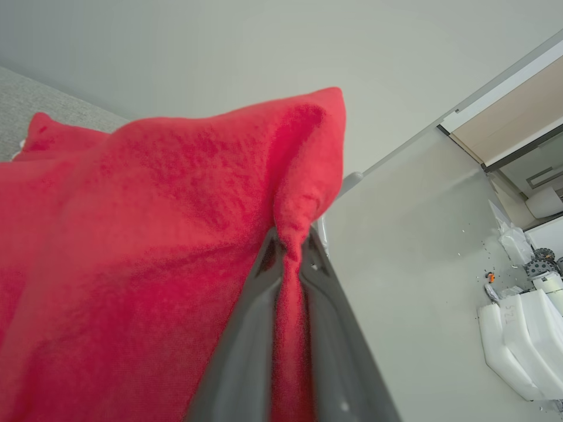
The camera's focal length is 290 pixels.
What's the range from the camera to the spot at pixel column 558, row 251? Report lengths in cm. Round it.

It's about 276 centimeters away.

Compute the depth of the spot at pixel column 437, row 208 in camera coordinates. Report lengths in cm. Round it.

That's 200 centimeters.

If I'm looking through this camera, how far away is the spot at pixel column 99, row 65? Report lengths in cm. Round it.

48 centimeters or so.

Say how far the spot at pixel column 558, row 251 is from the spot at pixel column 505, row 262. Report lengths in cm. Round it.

I get 97 centimeters.

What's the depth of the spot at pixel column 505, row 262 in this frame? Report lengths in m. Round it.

Roughly 2.34 meters from the viewpoint.

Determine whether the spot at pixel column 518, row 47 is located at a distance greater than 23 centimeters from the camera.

yes

